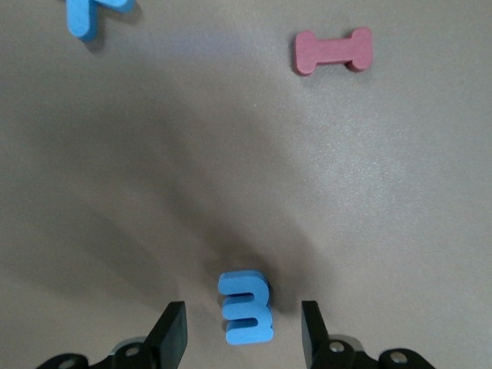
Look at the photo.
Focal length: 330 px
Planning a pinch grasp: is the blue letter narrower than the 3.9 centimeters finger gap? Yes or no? Yes
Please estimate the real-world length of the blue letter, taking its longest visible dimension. 3.7 centimeters
